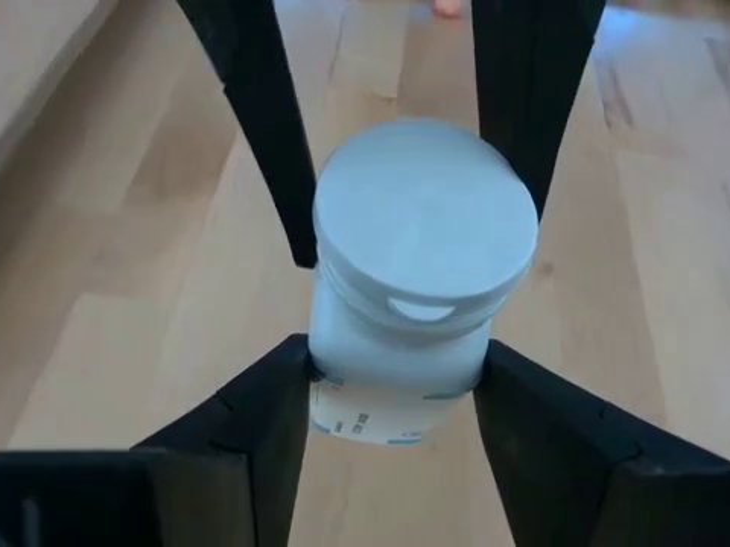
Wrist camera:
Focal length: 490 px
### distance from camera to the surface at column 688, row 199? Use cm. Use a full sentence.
The surface at column 688, row 199 sits 30.0 centimeters from the camera.

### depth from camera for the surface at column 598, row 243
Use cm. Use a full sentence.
The camera is separated from the surface at column 598, row 243 by 27.7 centimeters.

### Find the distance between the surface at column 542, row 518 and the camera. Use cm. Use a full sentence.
The distance between the lens and the surface at column 542, row 518 is 7.7 centimeters.

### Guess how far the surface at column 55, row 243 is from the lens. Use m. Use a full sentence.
The depth of the surface at column 55, row 243 is 0.246 meters.

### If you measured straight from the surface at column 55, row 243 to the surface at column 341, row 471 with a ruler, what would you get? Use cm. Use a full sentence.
A string stretched from the surface at column 55, row 243 to the surface at column 341, row 471 would measure 18.3 centimeters.

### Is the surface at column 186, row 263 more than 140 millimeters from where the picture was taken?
yes

